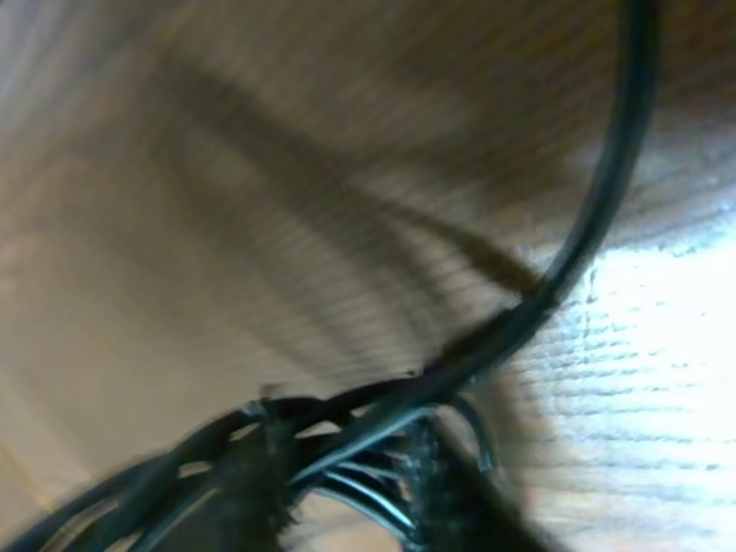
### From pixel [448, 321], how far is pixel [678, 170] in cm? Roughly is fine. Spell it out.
Six centimetres.

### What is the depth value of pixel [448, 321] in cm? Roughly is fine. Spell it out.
Thirteen centimetres.

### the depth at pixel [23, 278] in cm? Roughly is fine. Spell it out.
Twenty-nine centimetres.

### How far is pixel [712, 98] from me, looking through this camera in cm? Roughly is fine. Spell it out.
Eight centimetres.

